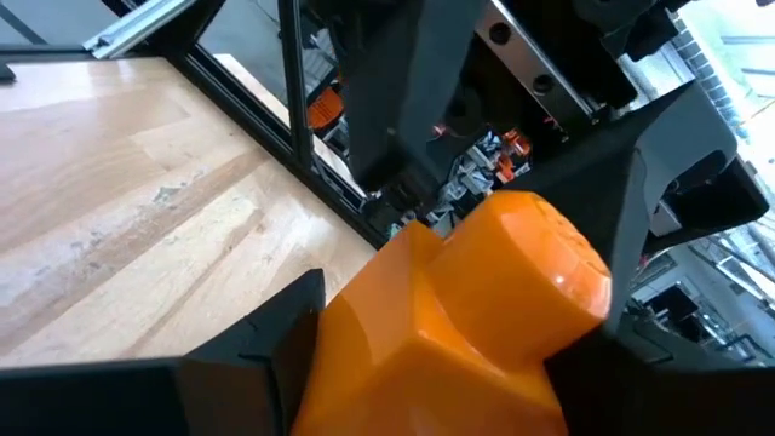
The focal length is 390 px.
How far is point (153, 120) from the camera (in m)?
0.398
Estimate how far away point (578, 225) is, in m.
0.085
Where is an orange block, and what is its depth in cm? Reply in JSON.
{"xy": [445, 325], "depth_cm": 6.6}
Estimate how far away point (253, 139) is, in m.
0.529
